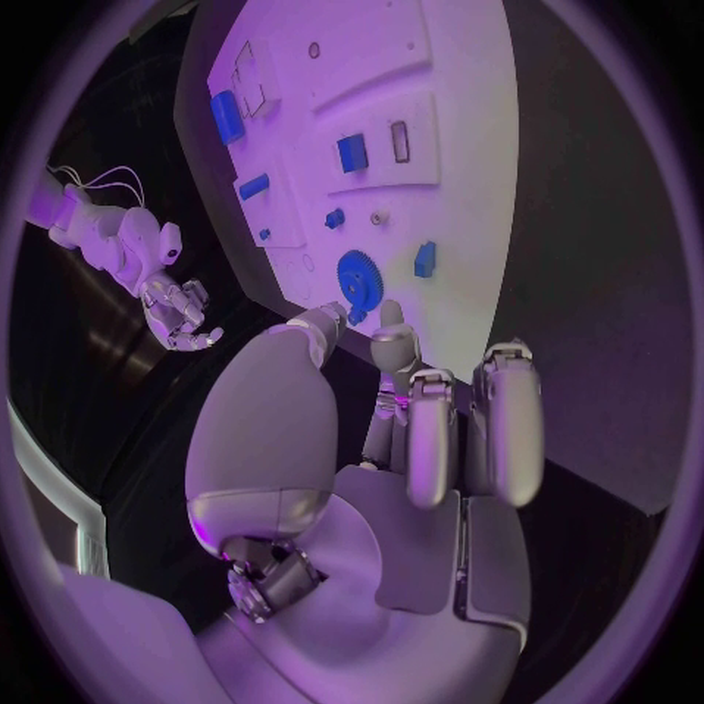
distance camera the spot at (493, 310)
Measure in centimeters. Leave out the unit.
15.2
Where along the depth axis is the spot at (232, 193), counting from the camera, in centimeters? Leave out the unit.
31.4
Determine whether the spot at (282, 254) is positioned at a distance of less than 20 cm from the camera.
no
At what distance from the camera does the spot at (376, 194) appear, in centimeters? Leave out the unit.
15.9
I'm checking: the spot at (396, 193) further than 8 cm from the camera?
yes
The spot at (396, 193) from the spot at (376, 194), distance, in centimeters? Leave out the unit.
2.0
